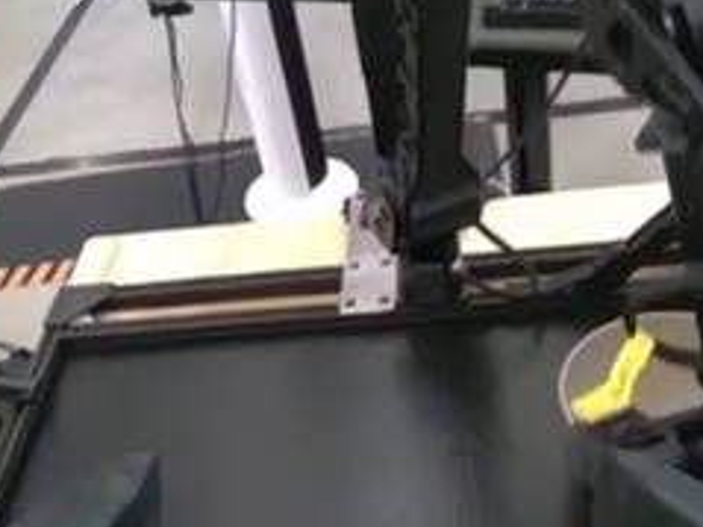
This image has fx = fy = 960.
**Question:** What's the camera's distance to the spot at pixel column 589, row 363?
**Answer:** 0.725 m.

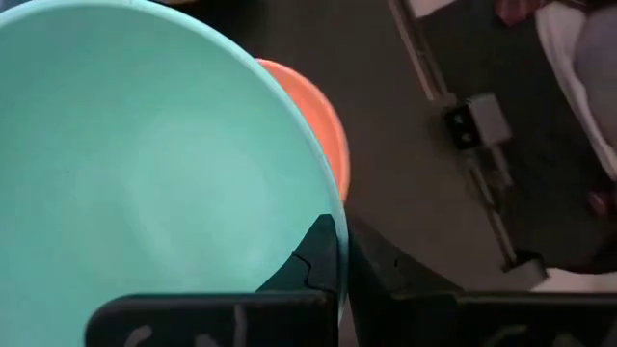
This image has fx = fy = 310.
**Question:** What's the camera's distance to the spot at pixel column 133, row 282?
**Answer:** 0.137 m.

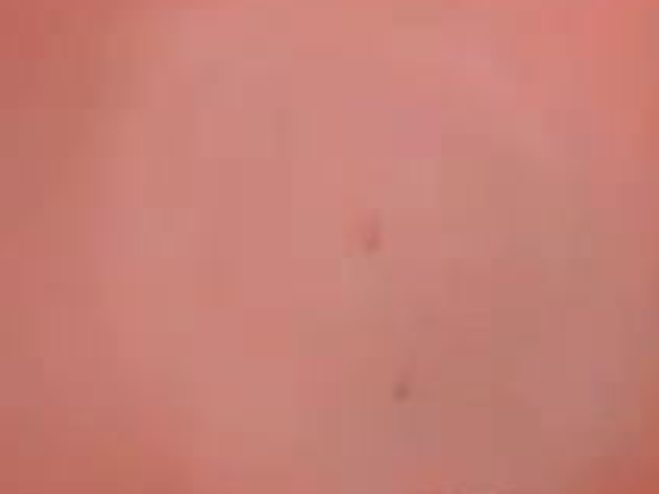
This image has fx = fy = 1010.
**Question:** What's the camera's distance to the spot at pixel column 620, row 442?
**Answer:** 0.110 m.

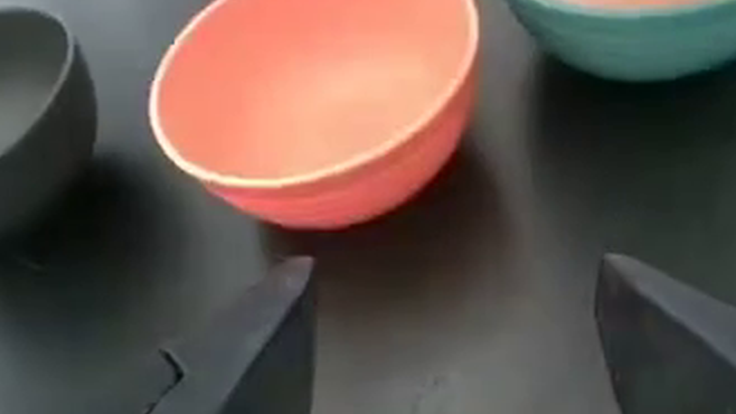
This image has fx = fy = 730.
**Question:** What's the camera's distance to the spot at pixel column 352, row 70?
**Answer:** 0.378 m.

